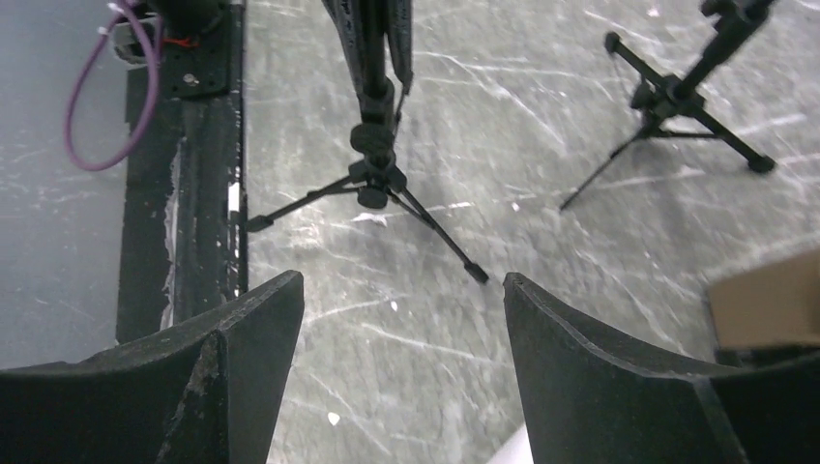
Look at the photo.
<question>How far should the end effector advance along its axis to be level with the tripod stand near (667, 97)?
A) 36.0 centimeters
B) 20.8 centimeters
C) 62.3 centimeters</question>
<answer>B</answer>
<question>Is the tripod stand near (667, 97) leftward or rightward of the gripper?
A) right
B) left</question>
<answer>A</answer>
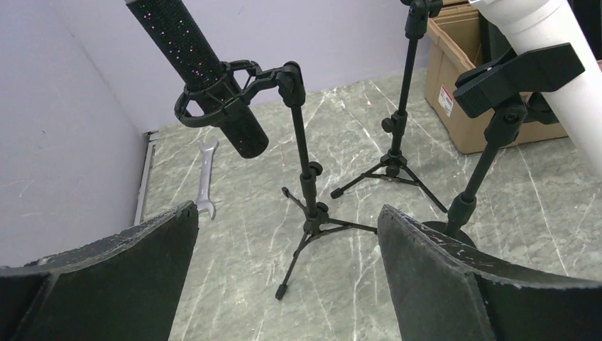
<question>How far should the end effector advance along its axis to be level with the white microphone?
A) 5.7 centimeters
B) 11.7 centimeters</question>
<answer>B</answer>
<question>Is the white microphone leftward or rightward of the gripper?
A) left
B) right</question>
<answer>B</answer>
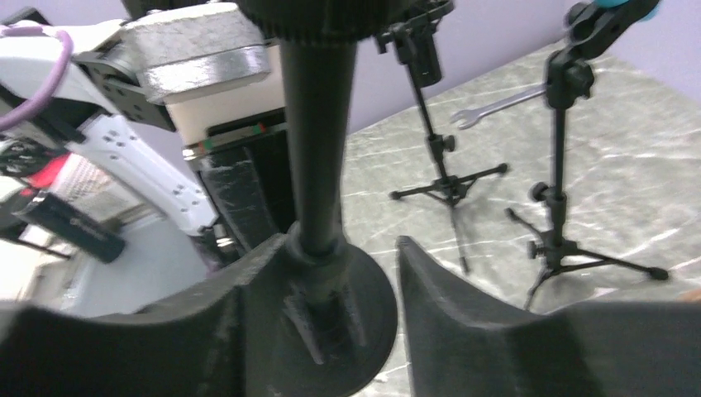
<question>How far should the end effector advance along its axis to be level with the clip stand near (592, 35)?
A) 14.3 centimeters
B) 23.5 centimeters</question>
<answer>A</answer>
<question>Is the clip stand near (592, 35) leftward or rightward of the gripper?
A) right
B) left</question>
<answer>A</answer>
